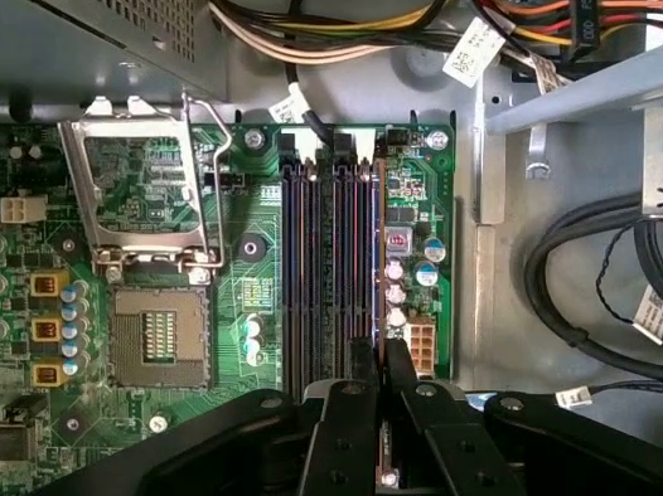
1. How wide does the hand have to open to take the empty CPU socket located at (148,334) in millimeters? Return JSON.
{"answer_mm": 39}
